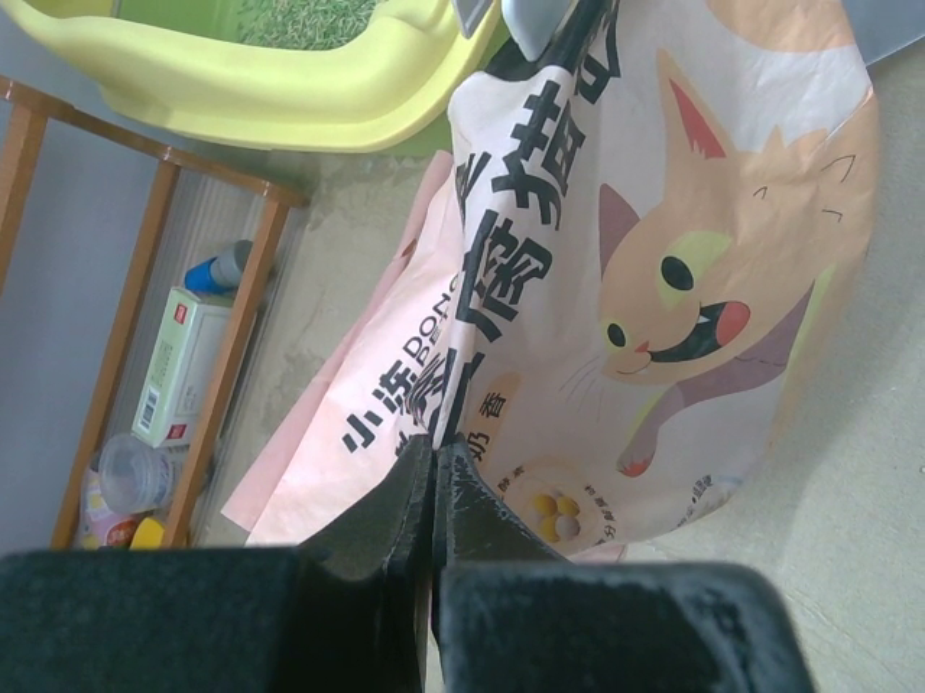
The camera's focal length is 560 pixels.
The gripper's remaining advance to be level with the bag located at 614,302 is thirty-eight millimetres.
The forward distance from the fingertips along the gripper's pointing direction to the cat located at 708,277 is forty-three millimetres.
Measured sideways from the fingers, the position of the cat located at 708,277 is seventy-eight millimetres to the right.
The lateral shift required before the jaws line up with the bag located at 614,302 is fifty millimetres to the right.
